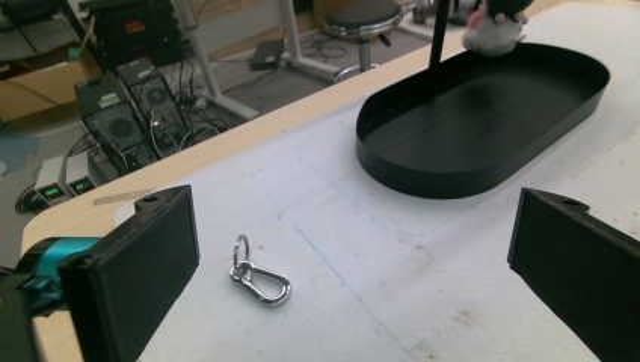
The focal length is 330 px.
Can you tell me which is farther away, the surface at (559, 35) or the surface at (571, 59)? The surface at (559, 35).
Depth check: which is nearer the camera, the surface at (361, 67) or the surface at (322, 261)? The surface at (322, 261).
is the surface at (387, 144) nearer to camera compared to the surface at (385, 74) Yes.
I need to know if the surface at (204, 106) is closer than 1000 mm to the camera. No.
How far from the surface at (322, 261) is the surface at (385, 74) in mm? About 350 mm.
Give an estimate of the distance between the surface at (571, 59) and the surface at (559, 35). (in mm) About 149 mm.
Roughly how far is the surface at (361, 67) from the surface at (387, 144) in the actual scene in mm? About 1287 mm.
